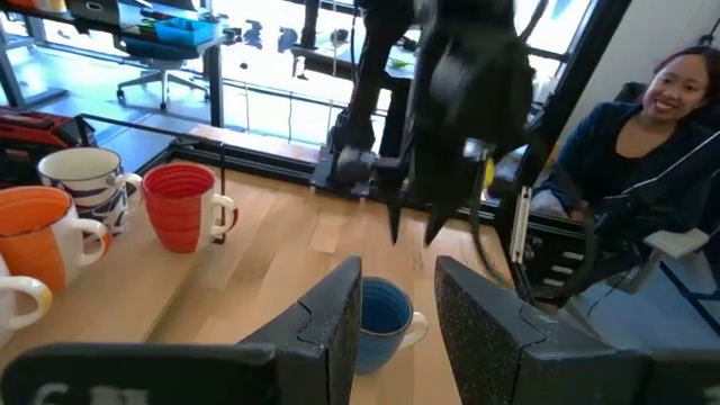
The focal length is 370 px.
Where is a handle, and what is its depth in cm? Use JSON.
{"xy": [86, 225], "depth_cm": 39.8}
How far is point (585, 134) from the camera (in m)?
1.43
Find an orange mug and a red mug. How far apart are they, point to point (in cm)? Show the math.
Orange mug: at (43, 228), depth ≈ 36.2 cm
Red mug: at (183, 200), depth ≈ 45.0 cm
Offset in the image plane ≈ 10.3 cm
Depth offset = 45.0 − 36.2 = 8.8 cm
Straight-line distance = √(offset in the image plane² + depth offset²) = √(10.3² + 8.8²) = 13.5 cm
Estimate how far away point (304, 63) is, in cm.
119.6
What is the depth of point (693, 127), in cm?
121.2
